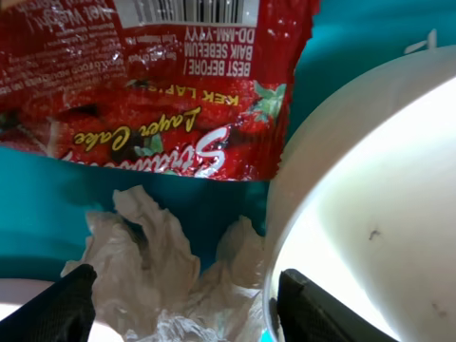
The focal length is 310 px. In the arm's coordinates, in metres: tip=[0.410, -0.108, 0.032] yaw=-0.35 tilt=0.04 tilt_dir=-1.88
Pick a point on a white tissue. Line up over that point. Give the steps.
White tissue: pixel (161, 305)
Going straight down, the gripper lands at: (186, 237)
Gap right in the image ≈ -0.009 m
Gap up in the image ≈ -0.016 m
Image right, in the arm's axes = (cos(yaw), sin(yaw)) = (cos(-0.35), sin(-0.35)) = (0.939, -0.343)
Image up, in the arm's axes = (-sin(yaw), cos(yaw)) = (0.343, 0.939)
Move = gap right × image right + gap up × image up = -0.009 × (0.939, -0.343) + (-0.016) × (0.343, 0.939) = (-0.014, -0.012) m
Goal = tip + move = (0.410, -0.108) + (-0.014, -0.012) = (0.396, -0.120) m
Length of the move = √((-0.014)² + (-0.012)²) = 0.018 m
Lined up to begin with (within 0.02 m)? 0.018 < 0.02, so yes
